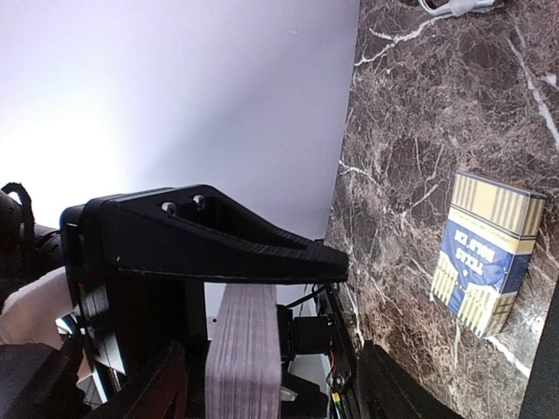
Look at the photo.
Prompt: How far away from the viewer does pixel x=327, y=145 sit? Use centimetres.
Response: 51.6 centimetres, roughly.

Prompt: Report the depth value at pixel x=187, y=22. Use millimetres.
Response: Roughly 413 millimetres from the viewpoint.

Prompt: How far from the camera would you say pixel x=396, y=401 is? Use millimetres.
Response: It's 61 millimetres away.

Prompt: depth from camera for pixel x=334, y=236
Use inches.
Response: Pixel x=334, y=236 sits about 19.5 inches away.

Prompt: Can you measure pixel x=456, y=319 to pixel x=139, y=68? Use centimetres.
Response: Approximately 55.0 centimetres.

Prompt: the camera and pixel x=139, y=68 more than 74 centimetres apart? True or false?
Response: False

